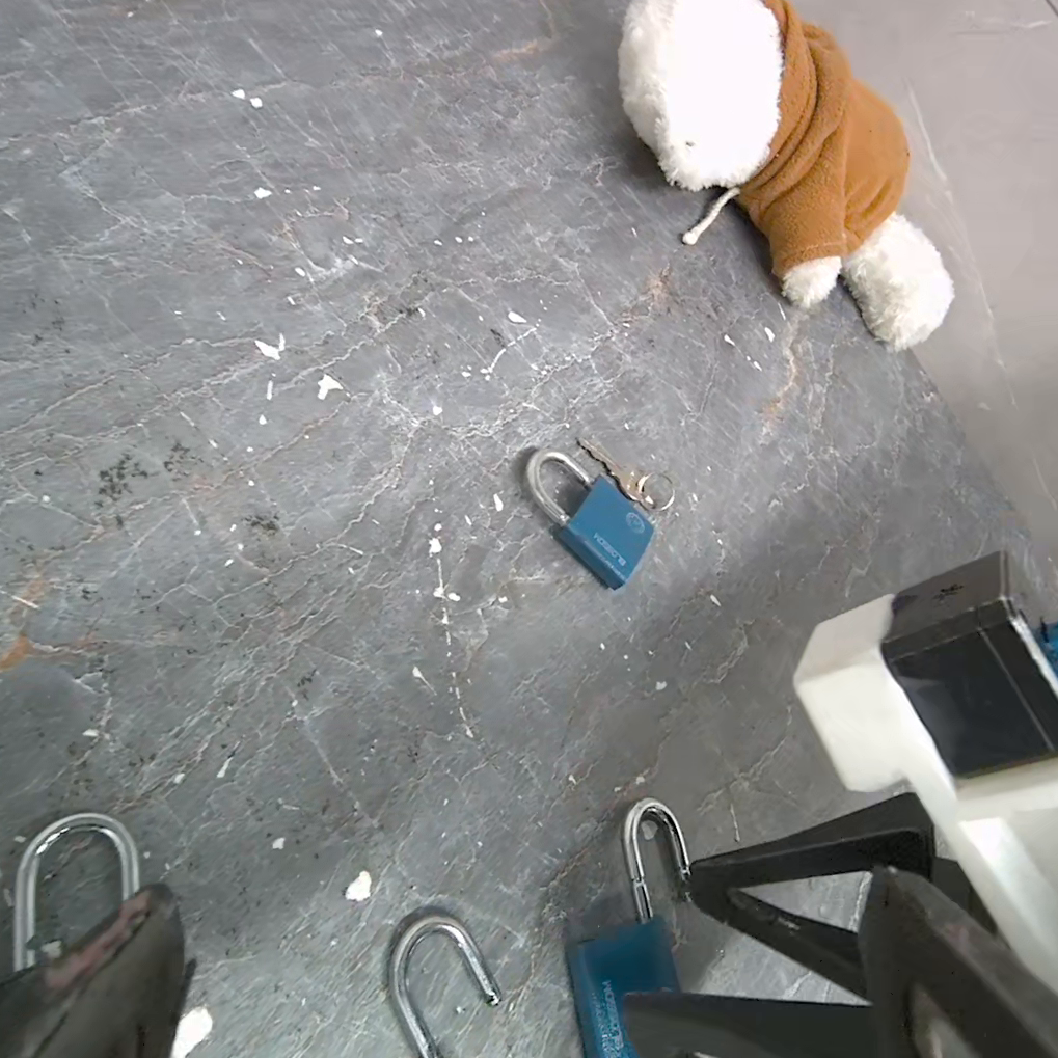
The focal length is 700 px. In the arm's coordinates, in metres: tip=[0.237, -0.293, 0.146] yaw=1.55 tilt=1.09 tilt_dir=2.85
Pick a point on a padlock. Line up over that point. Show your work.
Padlock: pixel (606, 535)
Going straight down, the gripper lands at: (300, 973)
Gap right in the picture ≈ 0.099 m
Gap up in the picture ≈ 0.152 m
Picture right, in the arm's axes = (cos(yaw), sin(yaw)) = (cos(1.55), sin(1.55)) = (0.021, 1.000)
Picture up, in the arm's axes = (-sin(yaw), cos(yaw)) = (-1.000, 0.021)
Move = gap right · picture right + gap up · picture up = 0.099 · (0.021, 1.000) + 0.152 · (-1.000, 0.021) = (-0.150, 0.102) m
Goal = tip + move = (0.237, -0.293) + (-0.150, 0.102) = (0.087, -0.191) m
Length of the move = √((-0.150)² + 0.102²) = 0.181 m
Lined up to begin with (within 0.02 m)? 0.181 ≥ 0.02, so no
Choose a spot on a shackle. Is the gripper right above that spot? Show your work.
Shackle: pixel (87, 820)
Going straight down, the gripper lands at: (300, 973)
Gap right in the picture ≈ -0.061 m
Gap up in the picture ≈ 0.032 m
Picture right, in the arm's axes = (cos(yaw), sin(yaw)) = (cos(1.55), sin(1.55)) = (0.021, 1.000)
Picture up, in the arm's axes = (-sin(yaw), cos(yaw)) = (-1.000, 0.021)
Move = gap right · picture right + gap up · picture up = -0.061 · (0.021, 1.000) + 0.032 · (-1.000, 0.021) = (-0.033, -0.060) m
Goal = tip + move = (0.237, -0.293) + (-0.033, -0.060) = (0.204, -0.353) m
Length of the move = √((-0.033)² + (-0.060)²) = 0.068 m
Lined up (within 0.02 m)? 0.068 ≥ 0.02, so no
